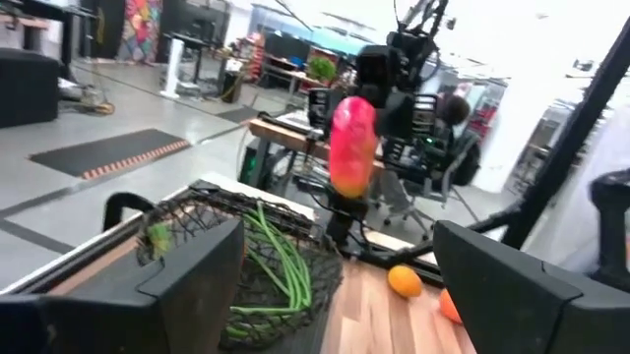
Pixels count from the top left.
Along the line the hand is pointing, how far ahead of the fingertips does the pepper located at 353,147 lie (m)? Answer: It's 0.256 m.
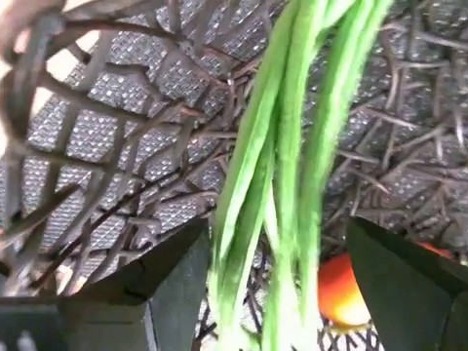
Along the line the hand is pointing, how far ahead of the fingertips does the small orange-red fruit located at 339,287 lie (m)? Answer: It's 0.060 m.
